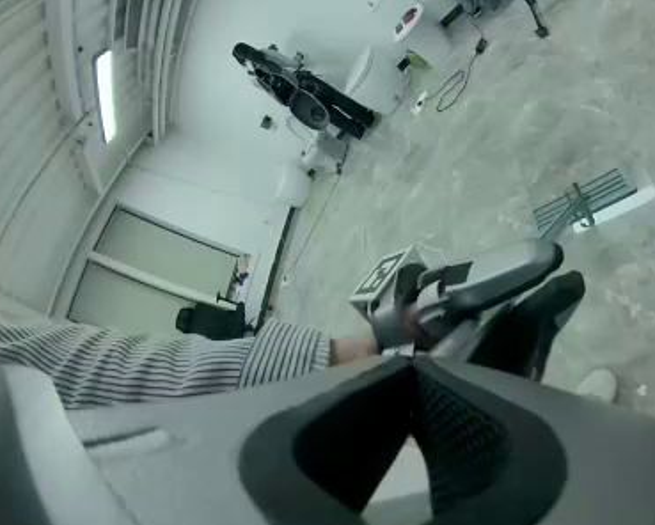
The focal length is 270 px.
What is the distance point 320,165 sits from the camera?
322.8 centimetres

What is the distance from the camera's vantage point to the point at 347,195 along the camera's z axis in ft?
8.196

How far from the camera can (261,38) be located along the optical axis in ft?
8.063

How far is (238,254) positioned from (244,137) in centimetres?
169.8

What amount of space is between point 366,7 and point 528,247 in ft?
9.960

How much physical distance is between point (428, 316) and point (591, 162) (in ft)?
2.923

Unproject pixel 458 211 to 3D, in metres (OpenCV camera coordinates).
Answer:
(0.577, -0.220, 1.077)

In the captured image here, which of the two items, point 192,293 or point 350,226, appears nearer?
point 350,226

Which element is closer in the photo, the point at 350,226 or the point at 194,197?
the point at 350,226

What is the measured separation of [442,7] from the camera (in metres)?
1.704

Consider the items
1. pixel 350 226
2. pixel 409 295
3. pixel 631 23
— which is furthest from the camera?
pixel 350 226

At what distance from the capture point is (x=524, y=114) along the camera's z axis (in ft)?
2.715

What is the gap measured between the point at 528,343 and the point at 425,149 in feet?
5.335

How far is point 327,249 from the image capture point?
2496 mm

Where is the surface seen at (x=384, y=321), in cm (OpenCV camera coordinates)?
(4.1, 4.5, 19.8)

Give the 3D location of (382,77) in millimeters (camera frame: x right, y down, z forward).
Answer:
(408, -1663, 2043)

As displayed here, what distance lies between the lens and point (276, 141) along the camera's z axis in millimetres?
3746

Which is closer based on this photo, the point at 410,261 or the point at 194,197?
the point at 410,261

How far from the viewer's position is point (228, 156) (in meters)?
4.105

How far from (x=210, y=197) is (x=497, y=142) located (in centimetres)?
393.2

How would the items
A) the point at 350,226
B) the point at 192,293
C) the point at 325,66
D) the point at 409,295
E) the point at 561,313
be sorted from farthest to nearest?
1. the point at 192,293
2. the point at 325,66
3. the point at 350,226
4. the point at 409,295
5. the point at 561,313

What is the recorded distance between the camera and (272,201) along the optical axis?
421.1 cm

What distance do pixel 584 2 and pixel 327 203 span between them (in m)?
2.771
